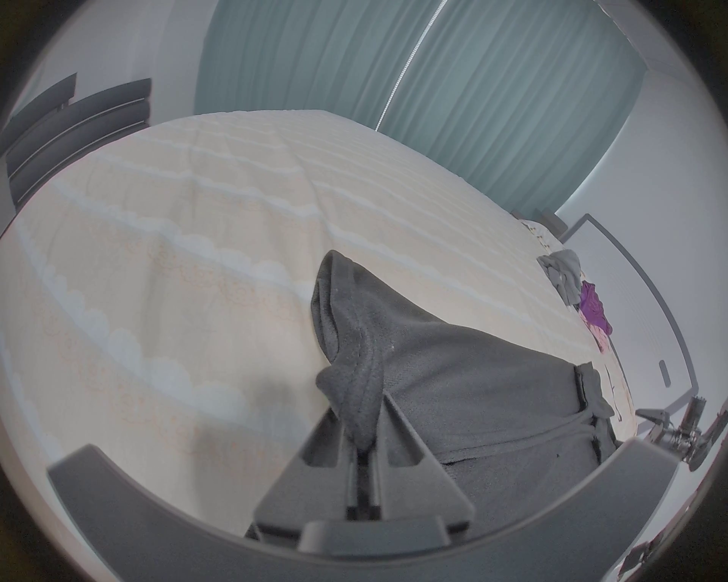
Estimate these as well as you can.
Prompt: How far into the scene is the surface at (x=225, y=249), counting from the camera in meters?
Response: 0.113

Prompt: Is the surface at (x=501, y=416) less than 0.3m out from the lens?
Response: yes

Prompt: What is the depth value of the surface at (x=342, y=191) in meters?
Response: 0.223

